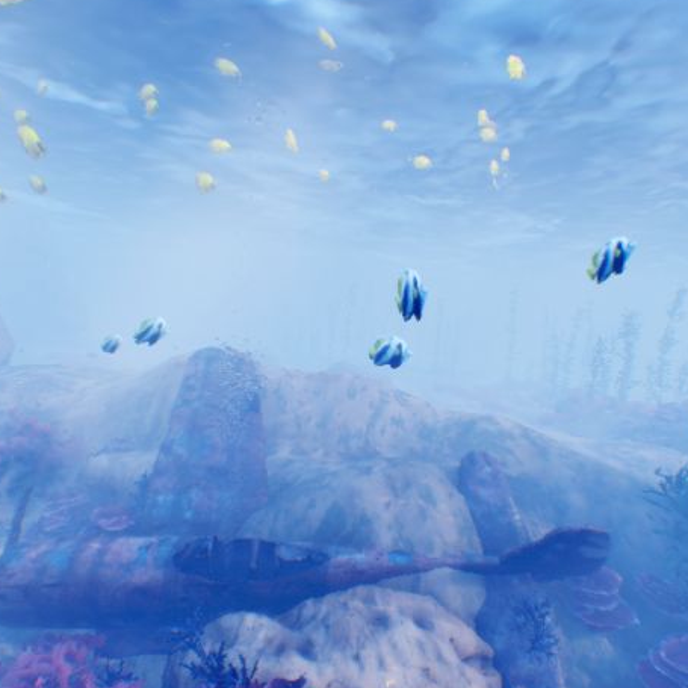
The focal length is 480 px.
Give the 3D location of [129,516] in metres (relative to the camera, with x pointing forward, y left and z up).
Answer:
(10.29, 4.51, -3.67)

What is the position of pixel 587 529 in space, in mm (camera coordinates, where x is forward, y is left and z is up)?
(7756, -4072, -3112)

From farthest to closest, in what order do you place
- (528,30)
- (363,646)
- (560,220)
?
1. (560,220)
2. (528,30)
3. (363,646)

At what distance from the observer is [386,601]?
782 cm

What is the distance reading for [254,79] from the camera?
54.8 ft

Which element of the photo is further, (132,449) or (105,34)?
(105,34)

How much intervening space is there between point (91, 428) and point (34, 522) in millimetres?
4248

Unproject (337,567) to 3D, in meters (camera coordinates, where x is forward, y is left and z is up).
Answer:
(8.20, 0.08, -3.88)

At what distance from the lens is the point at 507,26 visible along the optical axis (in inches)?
485

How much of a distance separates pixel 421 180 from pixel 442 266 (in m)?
39.8

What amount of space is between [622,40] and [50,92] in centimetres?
1995

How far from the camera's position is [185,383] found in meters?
12.9

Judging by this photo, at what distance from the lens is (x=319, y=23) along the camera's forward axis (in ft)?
43.0

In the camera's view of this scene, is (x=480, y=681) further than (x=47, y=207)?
No

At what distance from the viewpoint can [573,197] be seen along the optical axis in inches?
1042

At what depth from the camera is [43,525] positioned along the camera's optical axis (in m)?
11.0

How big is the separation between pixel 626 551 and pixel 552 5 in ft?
40.6

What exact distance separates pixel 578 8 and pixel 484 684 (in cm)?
1391

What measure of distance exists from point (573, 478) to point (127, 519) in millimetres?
10228

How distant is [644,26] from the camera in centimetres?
1168

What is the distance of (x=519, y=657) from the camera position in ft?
24.3

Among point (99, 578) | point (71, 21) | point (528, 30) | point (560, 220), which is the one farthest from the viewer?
point (560, 220)
